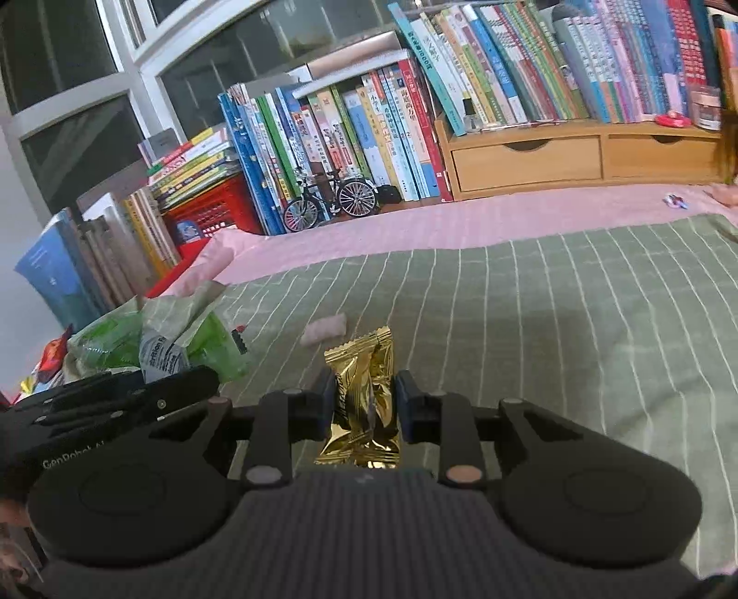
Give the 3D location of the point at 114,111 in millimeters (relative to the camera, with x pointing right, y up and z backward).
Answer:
(-692, 503, -659)

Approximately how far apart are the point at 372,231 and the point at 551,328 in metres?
0.314

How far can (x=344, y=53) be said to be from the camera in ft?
1.489

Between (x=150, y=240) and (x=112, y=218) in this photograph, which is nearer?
(x=112, y=218)

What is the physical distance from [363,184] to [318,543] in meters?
0.559

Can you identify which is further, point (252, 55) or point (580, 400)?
point (252, 55)

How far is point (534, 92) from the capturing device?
0.421m

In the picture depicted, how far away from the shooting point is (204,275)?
1.791 ft

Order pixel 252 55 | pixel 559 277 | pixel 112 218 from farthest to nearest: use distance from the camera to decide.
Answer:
pixel 252 55 > pixel 112 218 > pixel 559 277

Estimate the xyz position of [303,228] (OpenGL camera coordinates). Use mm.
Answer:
(-111, 117, -609)

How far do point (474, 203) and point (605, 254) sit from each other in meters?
0.224

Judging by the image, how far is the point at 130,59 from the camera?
633 millimetres

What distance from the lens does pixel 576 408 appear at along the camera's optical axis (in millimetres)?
178

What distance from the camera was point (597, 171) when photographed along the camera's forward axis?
402mm

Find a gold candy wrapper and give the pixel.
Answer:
(364, 392)

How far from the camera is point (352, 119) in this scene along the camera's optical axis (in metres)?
0.523

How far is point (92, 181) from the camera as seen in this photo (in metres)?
0.631

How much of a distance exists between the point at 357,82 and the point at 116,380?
51.6 cm
